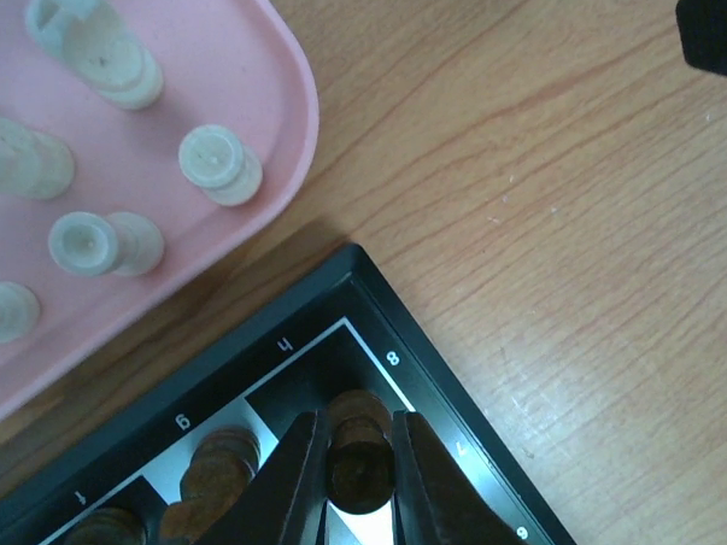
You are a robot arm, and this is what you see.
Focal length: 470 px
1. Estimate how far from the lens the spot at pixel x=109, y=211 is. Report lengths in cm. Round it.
12 centimeters.
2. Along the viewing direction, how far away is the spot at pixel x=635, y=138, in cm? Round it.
15 centimeters.
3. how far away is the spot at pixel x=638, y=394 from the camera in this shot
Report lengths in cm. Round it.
15 centimeters.
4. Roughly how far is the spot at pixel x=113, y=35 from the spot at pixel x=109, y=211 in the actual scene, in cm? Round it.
5 centimeters.
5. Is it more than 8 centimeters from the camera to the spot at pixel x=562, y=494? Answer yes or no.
Yes.
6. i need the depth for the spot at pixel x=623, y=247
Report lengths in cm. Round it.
15 centimeters.
